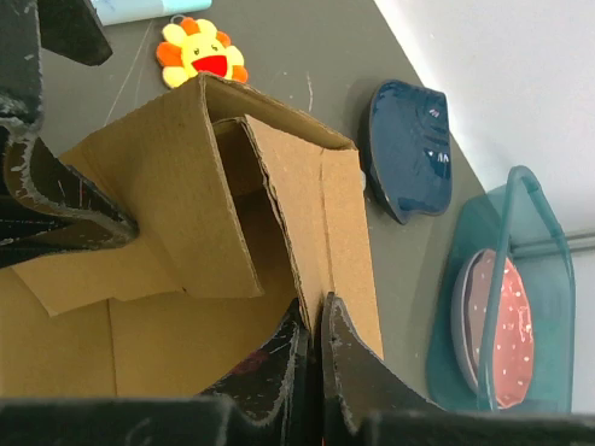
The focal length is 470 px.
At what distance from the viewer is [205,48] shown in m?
0.34

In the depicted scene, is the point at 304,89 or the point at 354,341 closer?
the point at 354,341

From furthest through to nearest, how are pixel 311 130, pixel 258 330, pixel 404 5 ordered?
pixel 404 5 > pixel 258 330 > pixel 311 130

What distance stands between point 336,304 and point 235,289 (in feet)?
0.10

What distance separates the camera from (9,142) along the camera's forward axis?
71 millimetres

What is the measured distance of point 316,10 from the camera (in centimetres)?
47.6

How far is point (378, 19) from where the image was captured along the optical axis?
1.849 feet

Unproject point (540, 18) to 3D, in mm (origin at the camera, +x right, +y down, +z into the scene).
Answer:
(275, -232, 524)

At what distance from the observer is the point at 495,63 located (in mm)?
584

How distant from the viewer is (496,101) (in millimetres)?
621

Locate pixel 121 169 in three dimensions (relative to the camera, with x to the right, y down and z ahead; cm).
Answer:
(-5.7, -1.7, 15.8)

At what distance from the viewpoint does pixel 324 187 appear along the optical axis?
0.15 metres

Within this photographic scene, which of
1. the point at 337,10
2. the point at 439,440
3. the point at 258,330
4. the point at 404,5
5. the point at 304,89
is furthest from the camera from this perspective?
the point at 404,5

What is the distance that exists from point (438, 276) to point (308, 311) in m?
0.47

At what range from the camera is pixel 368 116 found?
457 mm

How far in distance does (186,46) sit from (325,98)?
0.539ft

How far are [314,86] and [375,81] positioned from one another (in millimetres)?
113

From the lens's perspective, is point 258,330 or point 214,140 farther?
point 258,330

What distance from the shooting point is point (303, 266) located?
0.423ft

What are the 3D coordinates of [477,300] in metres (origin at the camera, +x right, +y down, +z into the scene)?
(0.207, 0.089, 0.528)

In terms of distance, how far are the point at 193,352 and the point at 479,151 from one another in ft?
1.95

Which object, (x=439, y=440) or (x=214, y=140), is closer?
(x=439, y=440)
